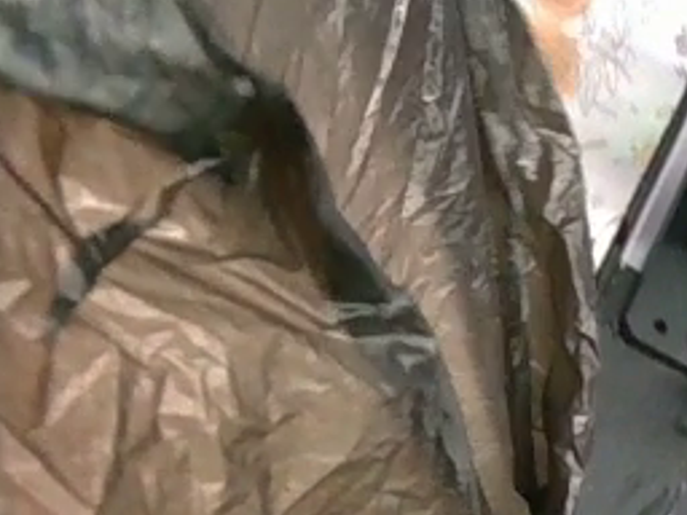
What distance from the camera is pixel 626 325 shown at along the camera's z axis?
1.512 ft

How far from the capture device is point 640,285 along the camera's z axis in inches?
18.42

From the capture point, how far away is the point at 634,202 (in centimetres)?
49.2

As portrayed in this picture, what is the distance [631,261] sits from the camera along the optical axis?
1.571 feet
